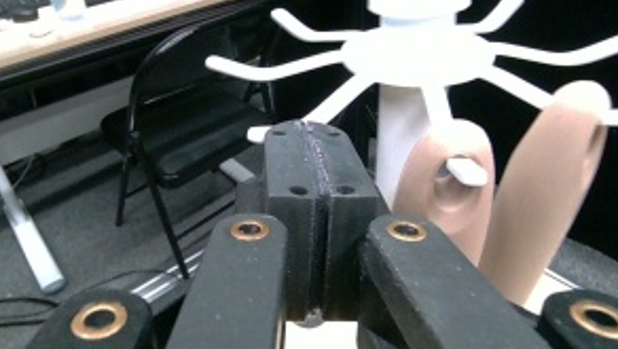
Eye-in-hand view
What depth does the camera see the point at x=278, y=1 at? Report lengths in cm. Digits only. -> 119.2
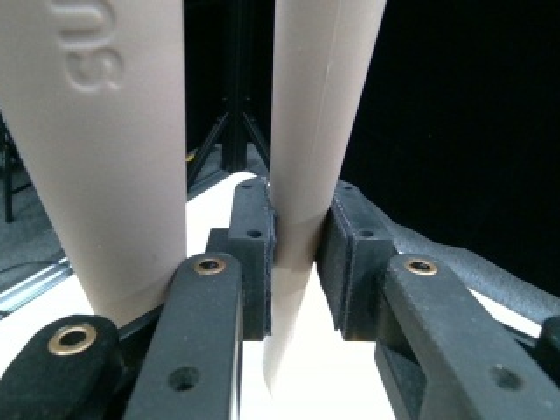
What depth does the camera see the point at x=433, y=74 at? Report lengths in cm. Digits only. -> 111.8
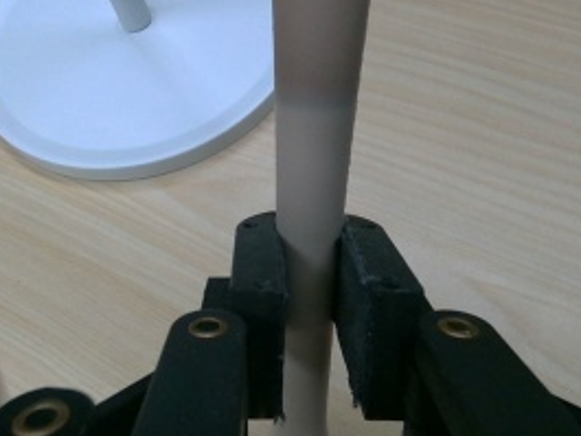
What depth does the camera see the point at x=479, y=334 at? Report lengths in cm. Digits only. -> 7.1
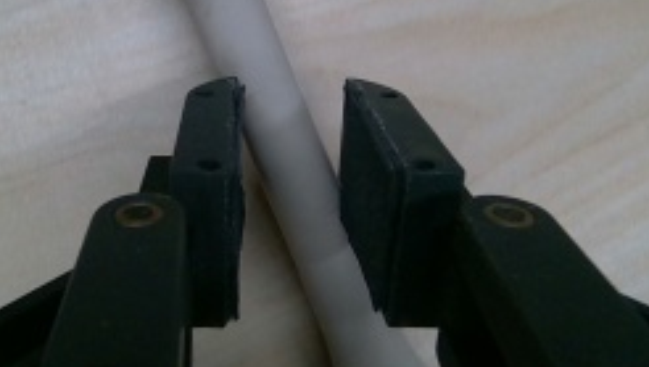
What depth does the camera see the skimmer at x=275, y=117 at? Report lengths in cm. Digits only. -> 9.9
